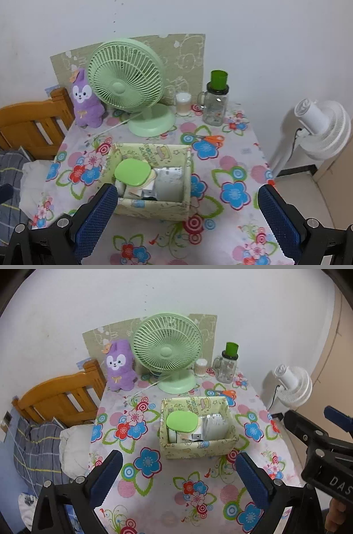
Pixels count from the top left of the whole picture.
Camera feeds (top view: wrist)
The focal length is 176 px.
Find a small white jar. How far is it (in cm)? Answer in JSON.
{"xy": [183, 103], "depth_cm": 61.3}
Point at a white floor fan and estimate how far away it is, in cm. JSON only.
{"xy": [319, 123], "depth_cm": 58.5}
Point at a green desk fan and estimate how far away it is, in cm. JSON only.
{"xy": [126, 81], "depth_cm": 38.1}
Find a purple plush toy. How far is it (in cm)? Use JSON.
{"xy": [86, 100], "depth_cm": 54.3}
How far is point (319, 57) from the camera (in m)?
0.566
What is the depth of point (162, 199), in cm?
37.5
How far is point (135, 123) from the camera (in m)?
0.595
